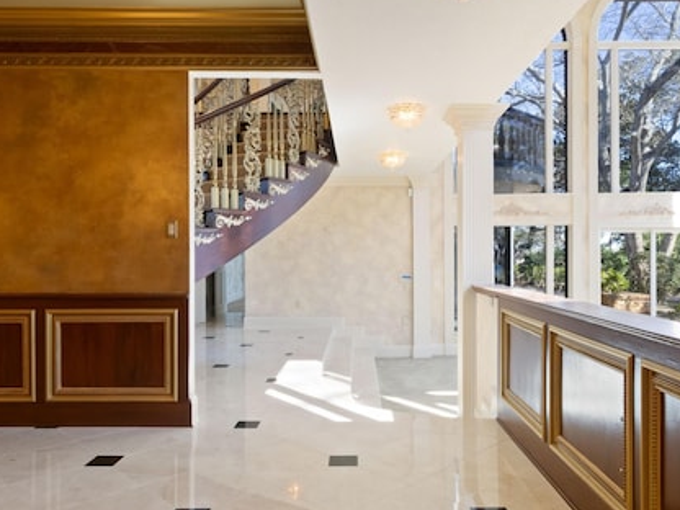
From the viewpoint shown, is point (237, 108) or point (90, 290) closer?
point (90, 290)

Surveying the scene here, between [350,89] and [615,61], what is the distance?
767 centimetres

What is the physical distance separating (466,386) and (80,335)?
2.86m

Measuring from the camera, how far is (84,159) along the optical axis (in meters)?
4.26

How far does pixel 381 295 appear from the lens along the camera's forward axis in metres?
9.75

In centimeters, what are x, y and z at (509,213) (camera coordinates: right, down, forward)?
(295, -71, 985)

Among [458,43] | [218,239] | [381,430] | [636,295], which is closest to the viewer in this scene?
[458,43]

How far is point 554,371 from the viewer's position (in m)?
2.81

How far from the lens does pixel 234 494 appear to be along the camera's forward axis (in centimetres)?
277

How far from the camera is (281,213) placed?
599 cm

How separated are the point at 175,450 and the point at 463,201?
2.66 metres

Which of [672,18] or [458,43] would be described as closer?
[458,43]

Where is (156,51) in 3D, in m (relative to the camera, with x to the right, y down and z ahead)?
(-1.28, -1.43, 4.28)

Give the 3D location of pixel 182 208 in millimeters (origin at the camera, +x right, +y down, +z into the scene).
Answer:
(-1108, -321, 4211)

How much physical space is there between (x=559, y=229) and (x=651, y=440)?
8.57 meters

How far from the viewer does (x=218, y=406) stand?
181 inches

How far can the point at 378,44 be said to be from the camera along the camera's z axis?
3278 mm

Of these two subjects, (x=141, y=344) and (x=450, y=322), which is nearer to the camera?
(x=141, y=344)

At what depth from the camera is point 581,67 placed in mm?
9844

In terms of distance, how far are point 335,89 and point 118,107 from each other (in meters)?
1.54

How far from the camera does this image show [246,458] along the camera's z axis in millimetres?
3310

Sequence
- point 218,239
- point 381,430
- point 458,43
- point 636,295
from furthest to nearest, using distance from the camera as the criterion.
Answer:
point 636,295 > point 218,239 > point 381,430 > point 458,43

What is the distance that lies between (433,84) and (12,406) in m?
3.70
